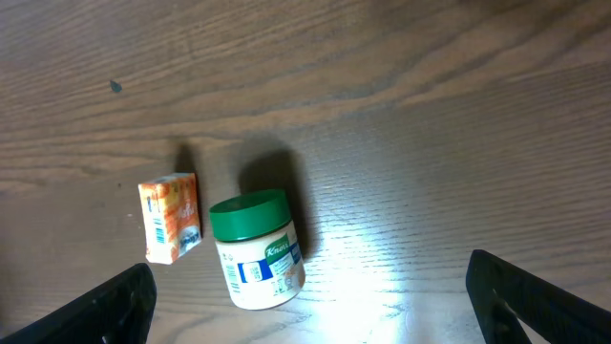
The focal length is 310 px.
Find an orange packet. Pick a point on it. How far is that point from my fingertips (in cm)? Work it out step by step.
Where the fingertips would meet: at (302, 284), depth ≈ 9.5 cm
Orange packet: at (168, 194), depth ≈ 27.5 cm
Forward = object depth - fingertip depth = 27.5 - 9.5 = 18.0 cm
Right of the fingertips ≈ -11.9 cm
Down from the fingertips ≈ -1.4 cm
Distance = sqrt(forward^2 + right^2 + down^2) = sqrt(18.0^2 + (-11.9)^2 + (-1.4)^2) = 21.6 cm
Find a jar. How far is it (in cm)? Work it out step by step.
Pixel: (251, 220)
Edge pixels: (221, 260), (296, 241)
Apparent size = sqrt((296 - 221)^2 + (260 - 241)^2) = 77 px
Physical size ≈ 6.1 cm
Distance from the camera = focal length * physical size / apparent size = 310 * 6.1 / 77 = 24.6 cm
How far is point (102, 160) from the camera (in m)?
0.338
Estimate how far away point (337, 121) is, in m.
0.259
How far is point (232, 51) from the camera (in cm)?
27.2
